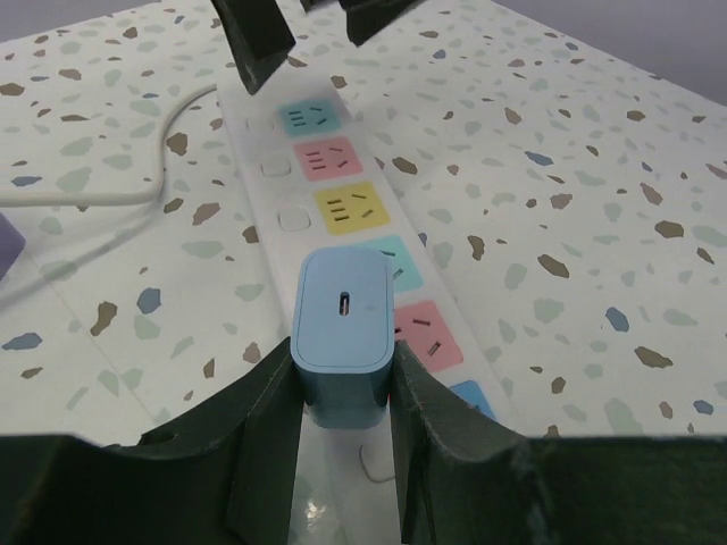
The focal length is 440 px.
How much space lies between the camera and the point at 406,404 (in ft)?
0.33

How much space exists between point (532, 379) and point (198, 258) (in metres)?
0.19

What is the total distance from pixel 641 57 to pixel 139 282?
1.678ft

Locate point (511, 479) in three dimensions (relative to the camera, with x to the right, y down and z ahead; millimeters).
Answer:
(13, 19, 41)

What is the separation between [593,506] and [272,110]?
291mm

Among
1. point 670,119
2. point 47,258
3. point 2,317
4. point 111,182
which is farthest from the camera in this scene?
point 670,119

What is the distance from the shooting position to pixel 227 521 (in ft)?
0.22

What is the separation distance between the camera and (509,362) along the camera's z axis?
0.735 feet

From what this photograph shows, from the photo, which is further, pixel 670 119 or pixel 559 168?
pixel 670 119

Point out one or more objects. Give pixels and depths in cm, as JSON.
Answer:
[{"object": "power strip", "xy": [264, 187], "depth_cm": 24.1}, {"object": "bench", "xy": [591, 193], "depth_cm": 30.9}, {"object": "yellow socket", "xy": [350, 208], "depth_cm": 23.7}, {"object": "plug", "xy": [343, 312], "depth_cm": 12.2}]

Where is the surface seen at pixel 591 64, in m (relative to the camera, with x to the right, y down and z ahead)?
(0.213, -0.205, 0.424)

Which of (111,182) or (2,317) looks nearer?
(2,317)

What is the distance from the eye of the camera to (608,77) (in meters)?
0.41

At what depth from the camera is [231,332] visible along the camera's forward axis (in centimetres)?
22.0

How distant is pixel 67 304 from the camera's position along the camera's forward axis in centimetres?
22.1

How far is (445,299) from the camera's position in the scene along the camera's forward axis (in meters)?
0.21

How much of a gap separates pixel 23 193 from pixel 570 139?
36.7cm

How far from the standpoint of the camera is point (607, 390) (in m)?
0.22
